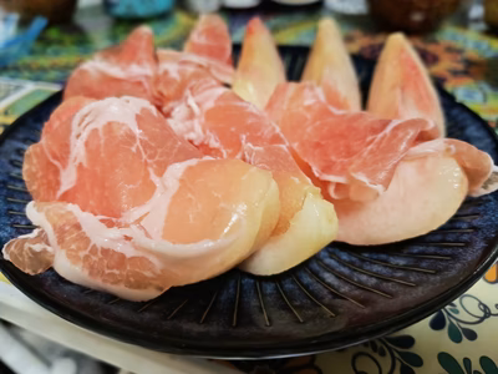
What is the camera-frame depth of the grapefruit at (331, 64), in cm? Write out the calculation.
Edges: (322, 17), (356, 111)
Real span across the view ≈ 6.4 cm
Apparent span = sqrt((356 - 322)^2 + (111 - 17)^2) = 100 px
Focal length ≈ 330 px
Distance = focal length * real span / apparent span = 330 * 6.4 / 100 = 21.1 cm
